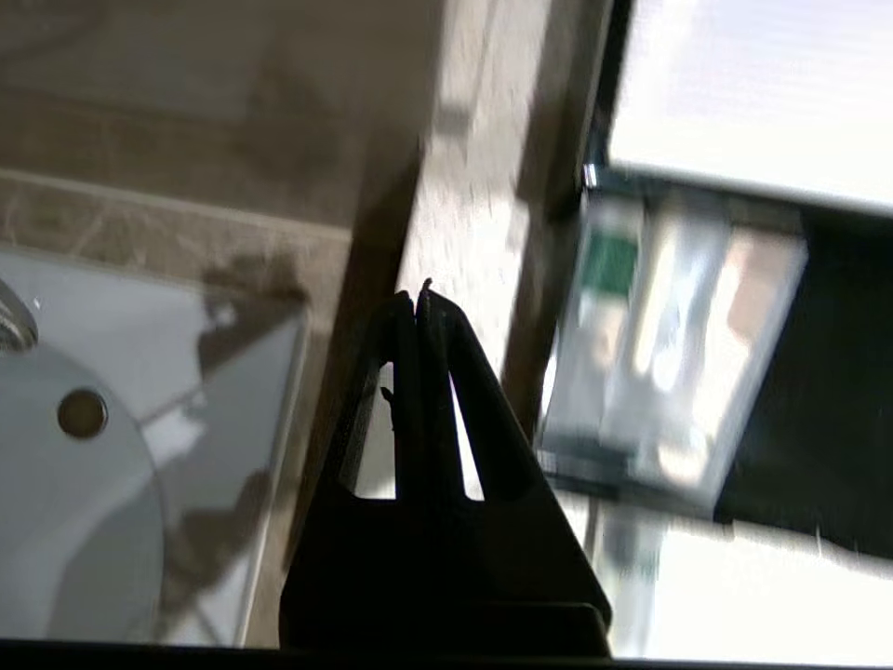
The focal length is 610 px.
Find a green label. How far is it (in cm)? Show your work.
Location: (610, 259)
Endpoints: (603, 293), (615, 236)
Size in the image = √((615 - 603)² + (293 - 236)²) = 58 px
Real size ≈ 3.1 cm
Distance from the camera = focal length · real size / size in the image = 610 · 3.1 / 58 = 32.6 cm
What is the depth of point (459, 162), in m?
0.363
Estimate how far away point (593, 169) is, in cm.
28.9
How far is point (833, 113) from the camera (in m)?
0.261
